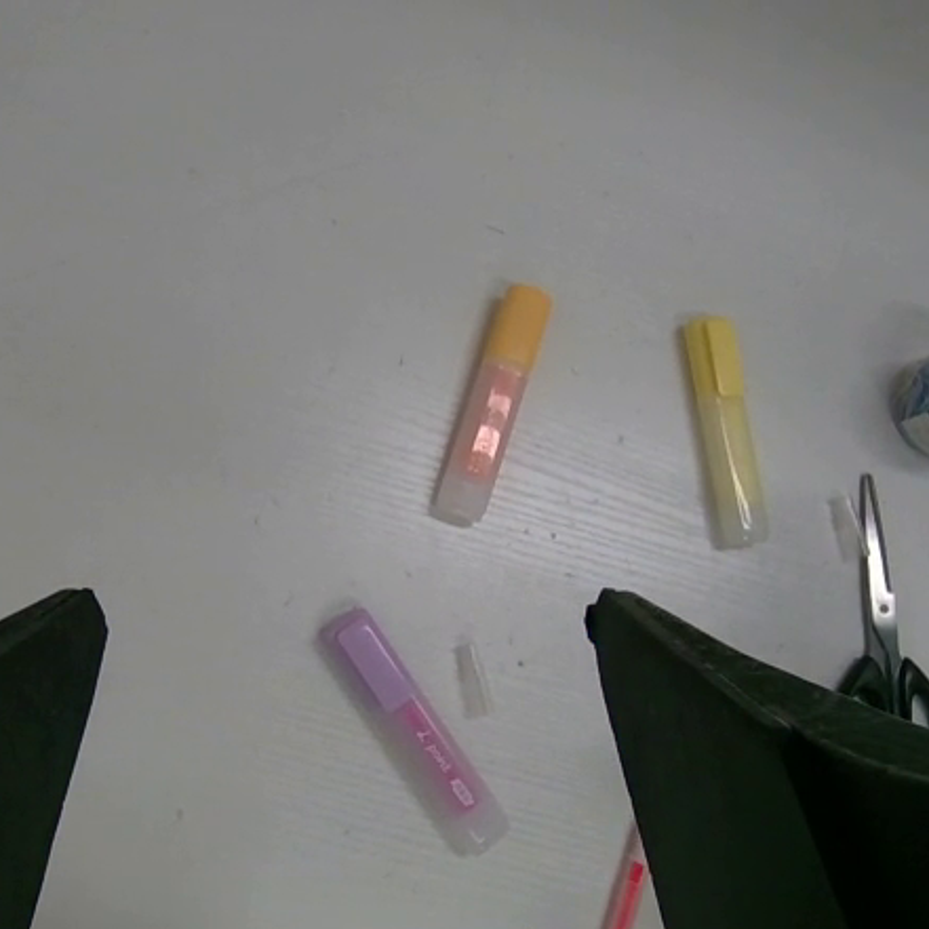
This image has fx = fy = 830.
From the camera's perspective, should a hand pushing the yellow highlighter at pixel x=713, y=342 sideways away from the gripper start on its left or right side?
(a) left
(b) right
a
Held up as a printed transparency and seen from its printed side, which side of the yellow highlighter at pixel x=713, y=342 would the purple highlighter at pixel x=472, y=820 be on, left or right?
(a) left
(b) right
a
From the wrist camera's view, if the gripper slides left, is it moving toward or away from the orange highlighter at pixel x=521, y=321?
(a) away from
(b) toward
a
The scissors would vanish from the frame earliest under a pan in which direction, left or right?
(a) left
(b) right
a
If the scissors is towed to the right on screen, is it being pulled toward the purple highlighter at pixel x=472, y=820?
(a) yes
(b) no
b
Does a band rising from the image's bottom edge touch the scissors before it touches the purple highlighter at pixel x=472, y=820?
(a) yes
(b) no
b
